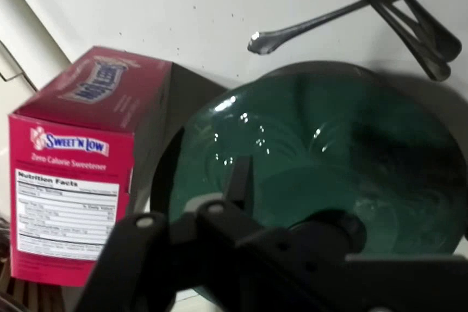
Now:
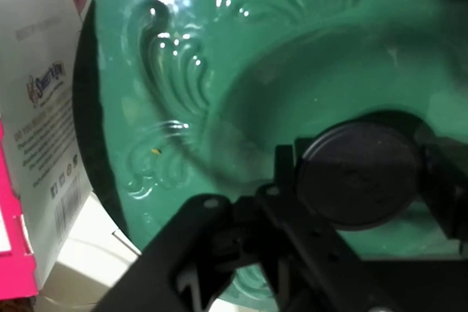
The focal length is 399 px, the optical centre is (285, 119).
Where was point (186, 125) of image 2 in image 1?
hidden
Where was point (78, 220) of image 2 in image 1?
hidden
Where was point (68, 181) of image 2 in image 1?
hidden
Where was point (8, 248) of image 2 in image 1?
hidden
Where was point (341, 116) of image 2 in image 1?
[312, 214]
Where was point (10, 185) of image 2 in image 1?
hidden
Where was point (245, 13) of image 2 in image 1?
[268, 153]
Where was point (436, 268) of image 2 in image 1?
on the gripper
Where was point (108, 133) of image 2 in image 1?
[174, 198]
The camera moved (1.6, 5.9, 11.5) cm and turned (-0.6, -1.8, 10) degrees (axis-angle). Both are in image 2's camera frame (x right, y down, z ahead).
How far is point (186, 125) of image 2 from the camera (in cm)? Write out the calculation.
In image 1: hidden, so can't triangulate
Depth by eye ≈ 16.3 cm
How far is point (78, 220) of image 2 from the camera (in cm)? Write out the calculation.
In image 1: hidden, so can't triangulate
Depth by eye ≈ 31.9 cm
